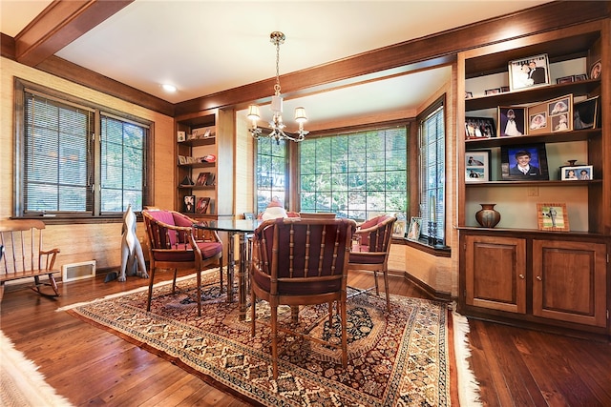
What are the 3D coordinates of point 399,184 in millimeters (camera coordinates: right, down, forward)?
(1548, -314, 4250)

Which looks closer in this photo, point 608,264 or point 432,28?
point 608,264

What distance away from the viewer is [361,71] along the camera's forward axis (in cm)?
289

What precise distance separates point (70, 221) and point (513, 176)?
16.7ft

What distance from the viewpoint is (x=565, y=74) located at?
2.37m

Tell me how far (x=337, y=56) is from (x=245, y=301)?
2.78m

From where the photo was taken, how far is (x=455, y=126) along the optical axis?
2.60 meters

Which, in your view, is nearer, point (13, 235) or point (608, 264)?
point (608, 264)

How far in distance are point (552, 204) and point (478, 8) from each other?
185cm

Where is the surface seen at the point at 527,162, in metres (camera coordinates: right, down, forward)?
(2.09, -0.39, 2.43)

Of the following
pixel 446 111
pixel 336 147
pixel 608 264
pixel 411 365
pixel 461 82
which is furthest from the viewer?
pixel 336 147

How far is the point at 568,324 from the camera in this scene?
2.05 m

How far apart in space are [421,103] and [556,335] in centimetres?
314

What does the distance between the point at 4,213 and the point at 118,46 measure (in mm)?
2211

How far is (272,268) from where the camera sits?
4.91 ft

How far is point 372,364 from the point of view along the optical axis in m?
1.63

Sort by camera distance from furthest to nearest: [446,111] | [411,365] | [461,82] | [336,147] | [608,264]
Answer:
[336,147], [446,111], [461,82], [608,264], [411,365]

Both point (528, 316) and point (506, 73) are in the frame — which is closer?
point (528, 316)

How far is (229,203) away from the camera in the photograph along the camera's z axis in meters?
4.29

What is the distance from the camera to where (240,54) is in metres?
2.92

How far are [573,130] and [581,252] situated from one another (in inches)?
39.3

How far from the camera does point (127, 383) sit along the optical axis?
4.75 ft

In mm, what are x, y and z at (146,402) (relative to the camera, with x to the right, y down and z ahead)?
(-805, 1011, 1309)
